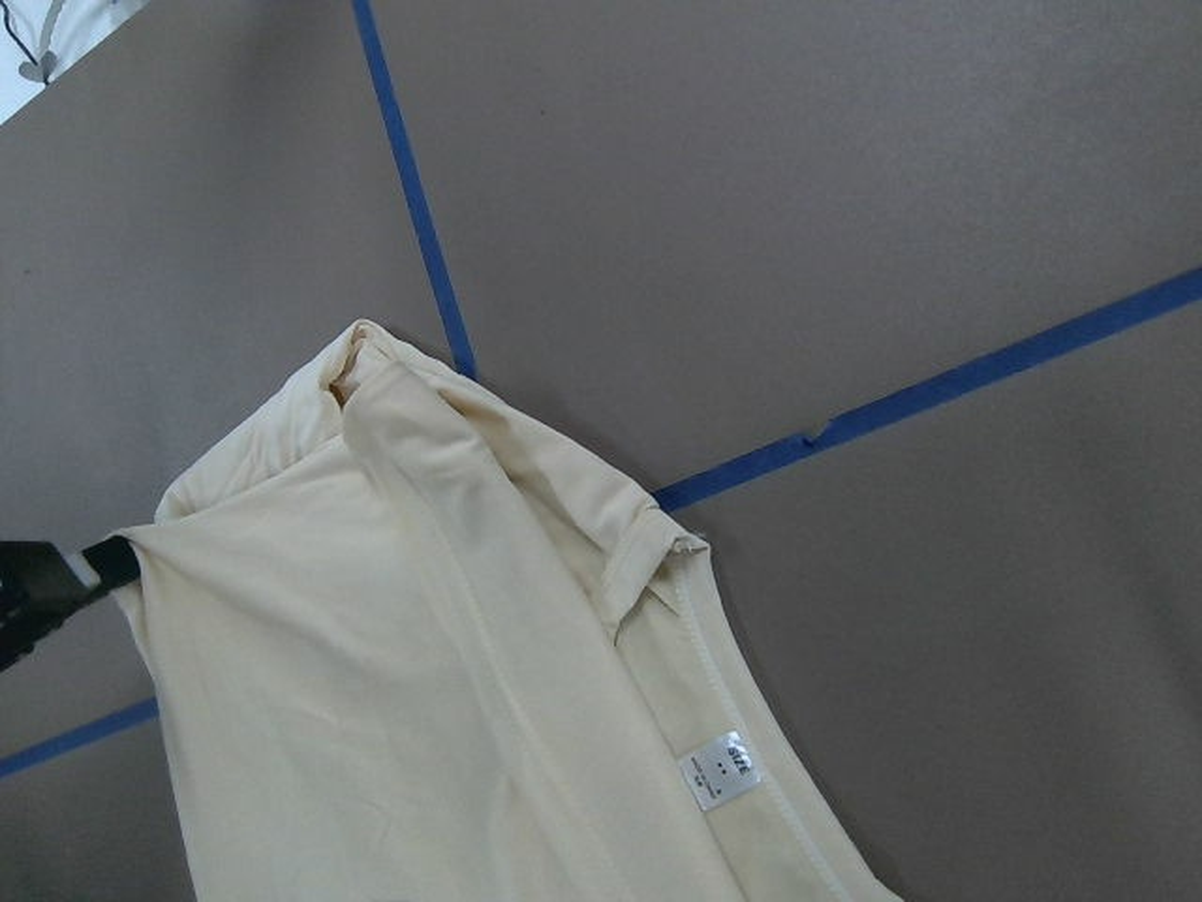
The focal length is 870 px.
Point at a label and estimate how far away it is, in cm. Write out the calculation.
Position in the image: (720, 771)
Edges: (689, 788), (750, 754)
Size in pixels = sqrt((750 - 689)**2 + (788 - 754)**2) = 70 px
True size ~ 2.6 cm
Distance = focal length * true size / size in pixels = 870 * 2.6 / 70 = 32.3 cm
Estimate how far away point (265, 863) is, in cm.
38.6
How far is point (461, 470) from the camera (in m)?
0.372
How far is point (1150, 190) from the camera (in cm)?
28.9
